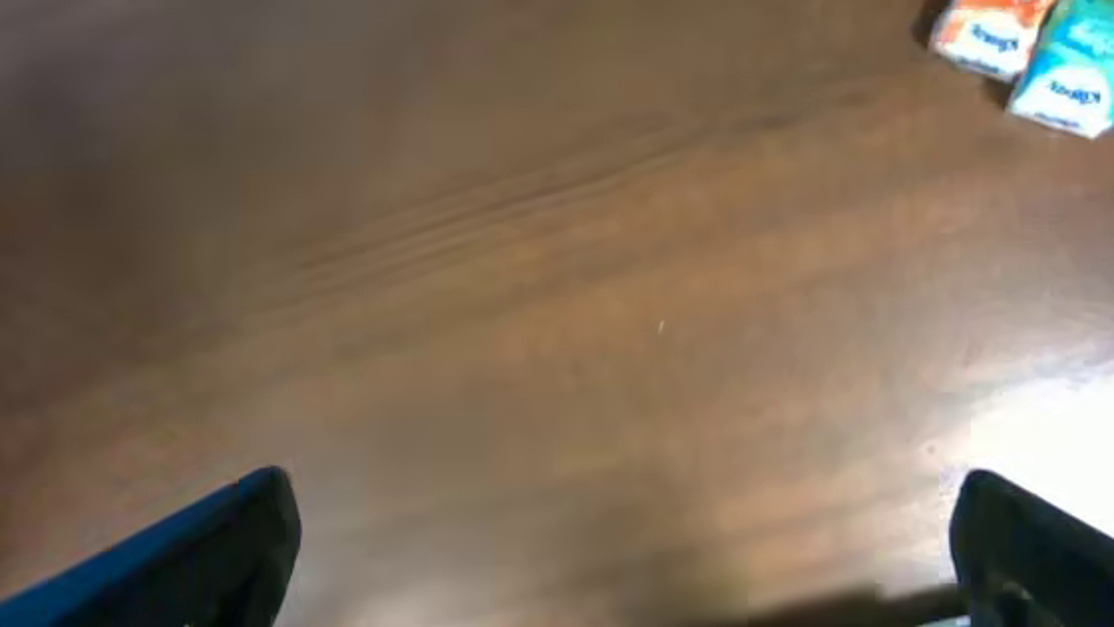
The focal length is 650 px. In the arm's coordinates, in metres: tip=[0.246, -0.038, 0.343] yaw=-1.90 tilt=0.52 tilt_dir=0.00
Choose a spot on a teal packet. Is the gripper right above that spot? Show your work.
Teal packet: at (1105, 24)
Spot straight below the gripper: (712, 355)
Error right in the picture ~ 0.233 m
Error up in the picture ~ 0.202 m
Picture right, in the arm's axes = (cos(yaw), sin(yaw)) = (cos(-1.90), sin(-1.90)) = (-0.323, -0.946)
Picture up, in the arm's axes = (-sin(yaw), cos(yaw)) = (0.946, -0.323)
Move = error right * picture right + error up * picture up = 0.233 * (-0.323, -0.946) + 0.202 * (0.946, -0.323) = (0.116, -0.286) m
Goal = tip + move = (0.246, -0.038) + (0.116, -0.286) = (0.362, -0.324) m
Distance to move = sqrt(0.116**2 + (-0.286)**2) = 0.309 m
Lined up (within 0.02 m)? 0.309 >= 0.02, so no
